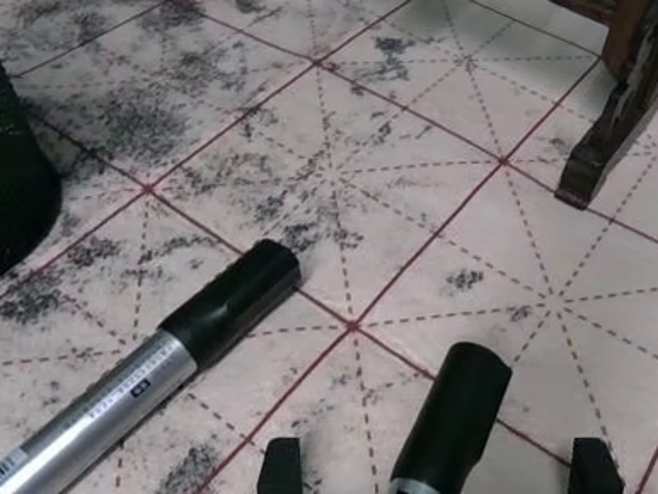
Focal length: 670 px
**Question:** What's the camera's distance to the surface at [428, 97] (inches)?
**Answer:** About 11.7 inches from the camera.

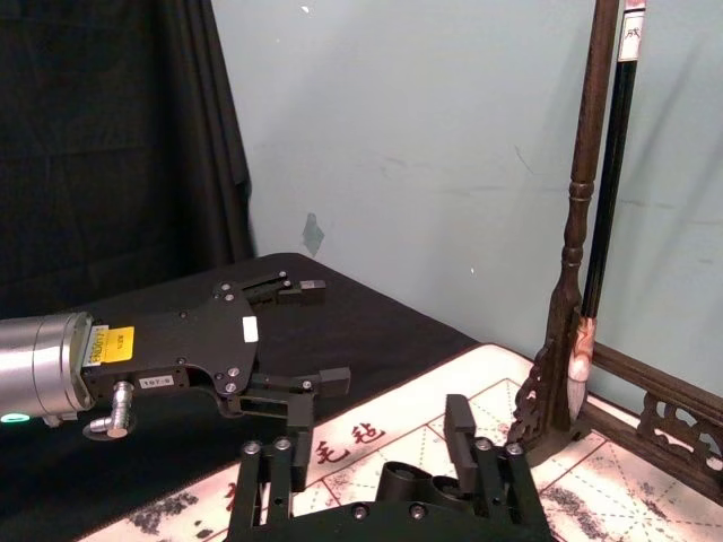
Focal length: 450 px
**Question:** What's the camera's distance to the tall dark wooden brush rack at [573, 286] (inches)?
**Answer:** About 11.0 inches from the camera.

